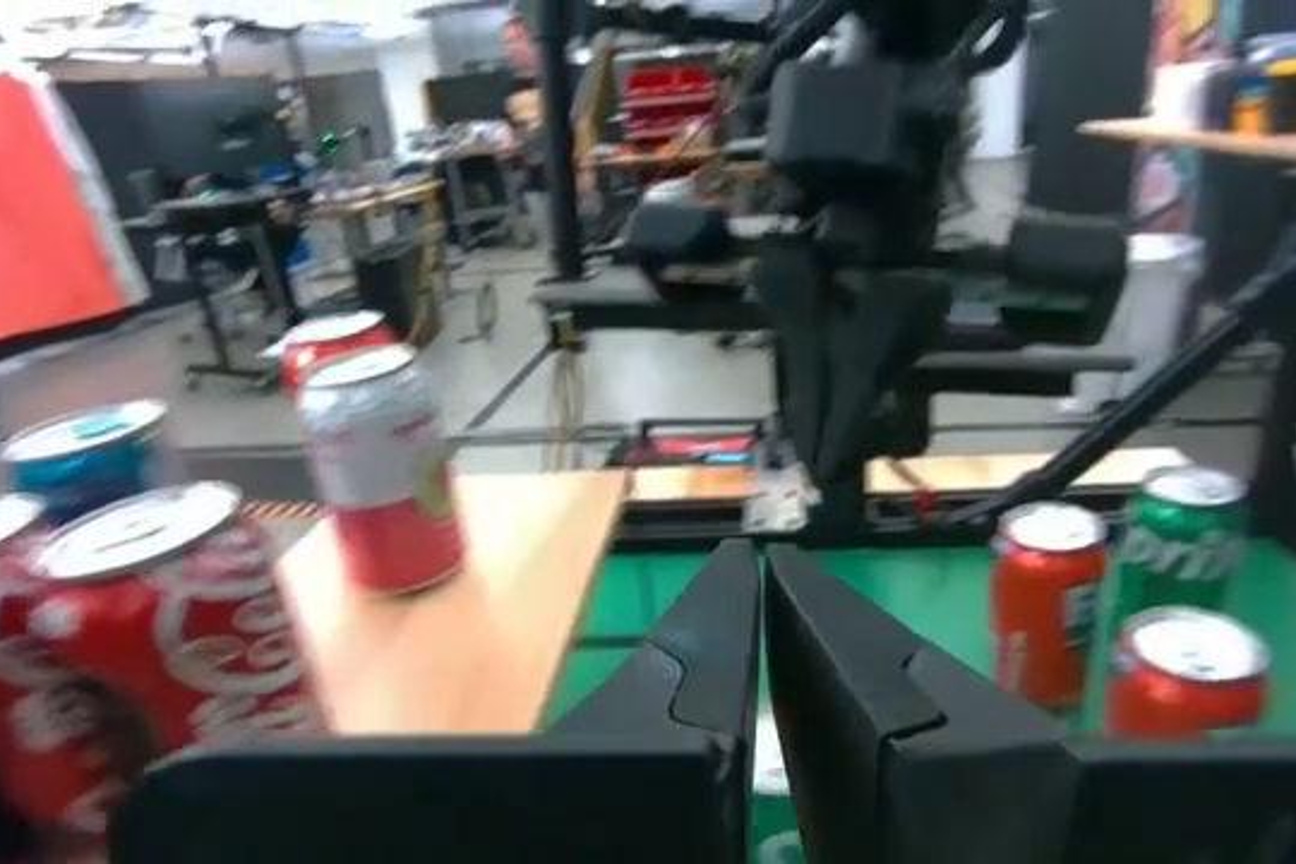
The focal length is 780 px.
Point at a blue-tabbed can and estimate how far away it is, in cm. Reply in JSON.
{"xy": [92, 457], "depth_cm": 28.3}
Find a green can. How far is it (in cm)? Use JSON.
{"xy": [1186, 517], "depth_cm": 48.0}
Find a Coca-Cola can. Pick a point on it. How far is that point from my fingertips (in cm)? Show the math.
Where the fingertips would meet: at (760, 575), depth: about 11.0 cm
Coca-Cola can: at (380, 469), depth: about 37.9 cm
Ahead = object depth - fingertip depth = 37.9 - 11.0 = 26.9 cm
Right of the fingertips: about -16.0 cm
Down from the fingertips: about -0.4 cm
Distance = sqrt(ahead^2 + right^2 + down^2) = sqrt(26.9^2 + (-16.0)^2 + (-0.4)^2) = 31.3 cm
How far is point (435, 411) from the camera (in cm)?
40.5
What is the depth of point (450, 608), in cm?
40.0
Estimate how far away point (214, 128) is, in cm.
357.0
